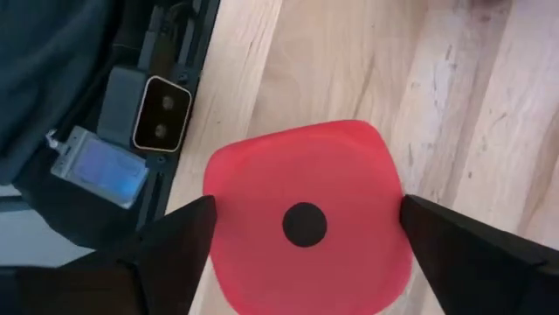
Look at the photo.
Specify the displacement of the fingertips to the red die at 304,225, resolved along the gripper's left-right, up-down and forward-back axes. Left by 0.2cm / down by 0.5cm / back by 0.4cm.
